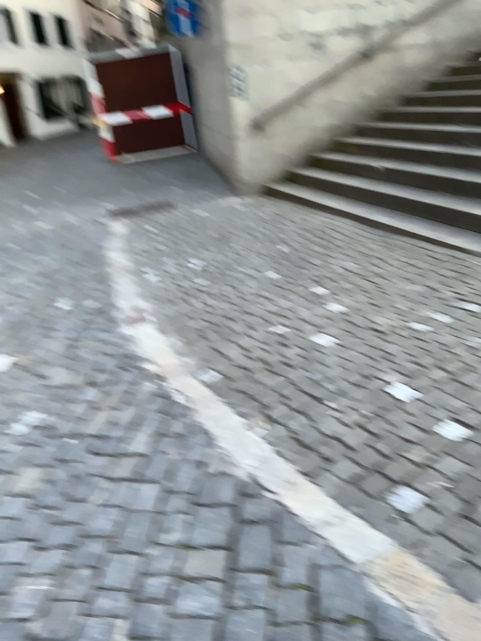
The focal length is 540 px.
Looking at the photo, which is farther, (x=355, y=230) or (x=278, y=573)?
(x=355, y=230)

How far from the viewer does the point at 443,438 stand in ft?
6.97

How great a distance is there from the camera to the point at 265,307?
354 centimetres

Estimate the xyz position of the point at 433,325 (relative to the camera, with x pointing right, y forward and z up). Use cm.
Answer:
(110, 305, -7)

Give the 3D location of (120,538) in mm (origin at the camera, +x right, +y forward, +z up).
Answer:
(-407, 1835, -769)

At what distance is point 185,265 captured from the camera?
14.5 feet

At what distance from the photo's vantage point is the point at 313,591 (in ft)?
5.07

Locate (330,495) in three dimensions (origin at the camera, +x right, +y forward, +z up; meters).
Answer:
(0.32, 1.86, -0.63)

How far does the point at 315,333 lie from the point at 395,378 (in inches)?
25.7

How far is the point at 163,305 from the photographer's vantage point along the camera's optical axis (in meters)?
3.86

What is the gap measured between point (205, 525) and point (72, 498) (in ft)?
1.86

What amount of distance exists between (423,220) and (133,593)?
166 inches

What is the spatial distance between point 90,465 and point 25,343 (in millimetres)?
1616

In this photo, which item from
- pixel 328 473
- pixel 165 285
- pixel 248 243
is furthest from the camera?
pixel 248 243

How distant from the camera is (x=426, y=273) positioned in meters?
3.81

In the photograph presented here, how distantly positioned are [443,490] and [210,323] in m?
1.92

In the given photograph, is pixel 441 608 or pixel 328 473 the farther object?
pixel 328 473

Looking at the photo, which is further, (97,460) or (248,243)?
(248,243)

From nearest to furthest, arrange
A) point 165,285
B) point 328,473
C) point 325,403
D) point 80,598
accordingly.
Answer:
point 80,598 < point 328,473 < point 325,403 < point 165,285

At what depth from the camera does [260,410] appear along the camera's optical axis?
2.45 meters

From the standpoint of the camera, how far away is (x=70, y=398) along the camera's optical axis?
283cm

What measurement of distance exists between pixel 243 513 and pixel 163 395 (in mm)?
968

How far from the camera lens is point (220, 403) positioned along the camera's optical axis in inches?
101
